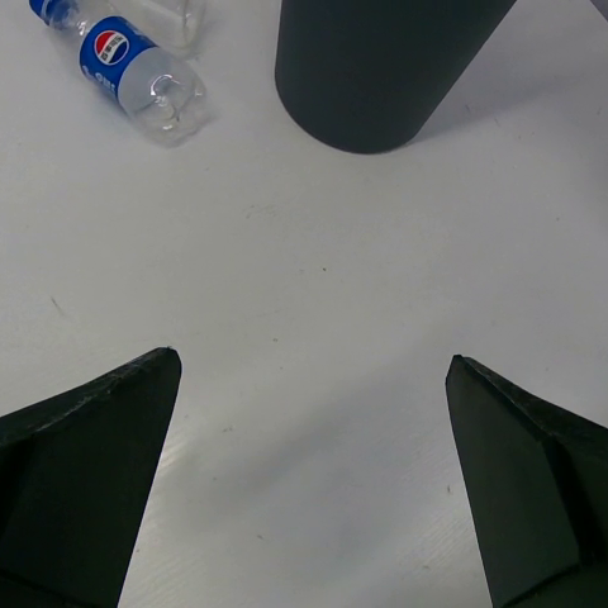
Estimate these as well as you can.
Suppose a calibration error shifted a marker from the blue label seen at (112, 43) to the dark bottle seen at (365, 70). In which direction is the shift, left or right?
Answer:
right
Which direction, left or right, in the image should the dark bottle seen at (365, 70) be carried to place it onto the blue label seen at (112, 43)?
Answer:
left
